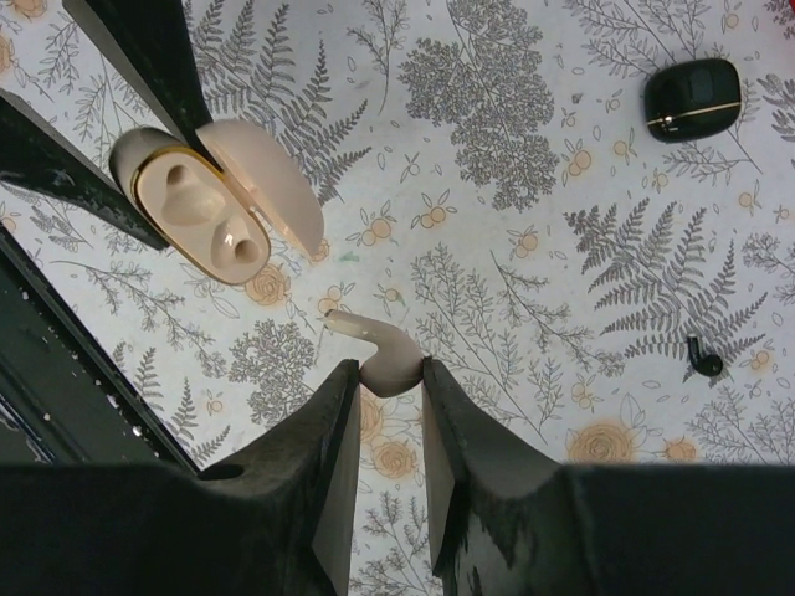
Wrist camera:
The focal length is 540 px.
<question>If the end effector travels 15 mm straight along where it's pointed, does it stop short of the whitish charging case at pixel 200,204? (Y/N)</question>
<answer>Y</answer>
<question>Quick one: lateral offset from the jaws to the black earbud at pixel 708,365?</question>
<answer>right: 205 mm</answer>
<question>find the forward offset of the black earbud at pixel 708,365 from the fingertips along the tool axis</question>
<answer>roughly 110 mm</answer>
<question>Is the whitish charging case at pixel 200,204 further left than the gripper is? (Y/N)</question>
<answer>Y</answer>
